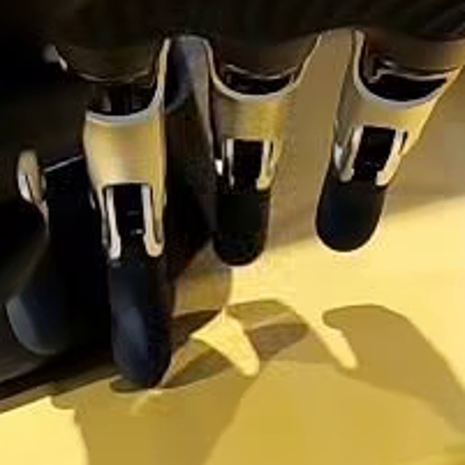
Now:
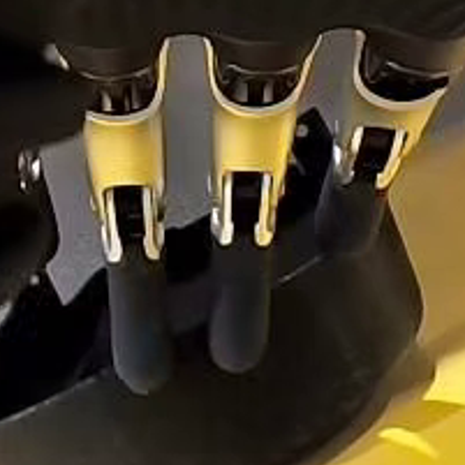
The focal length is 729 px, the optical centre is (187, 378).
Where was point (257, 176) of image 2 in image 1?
on the gripper
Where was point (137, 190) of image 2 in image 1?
on the gripper
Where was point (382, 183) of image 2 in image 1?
on the gripper
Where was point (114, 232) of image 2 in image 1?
on the gripper
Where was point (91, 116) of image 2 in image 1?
on the gripper
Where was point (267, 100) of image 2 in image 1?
on the gripper
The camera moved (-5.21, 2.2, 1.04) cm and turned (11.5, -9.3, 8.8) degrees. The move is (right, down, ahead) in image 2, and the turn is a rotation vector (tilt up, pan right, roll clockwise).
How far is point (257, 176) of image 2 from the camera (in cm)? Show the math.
Match in image 1: it moves with the camera, so can't triangulate
Depth by eye ≈ 14.4 cm
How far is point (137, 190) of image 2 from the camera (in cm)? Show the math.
Match in image 1: it moves with the camera, so can't triangulate
Depth by eye ≈ 14.9 cm
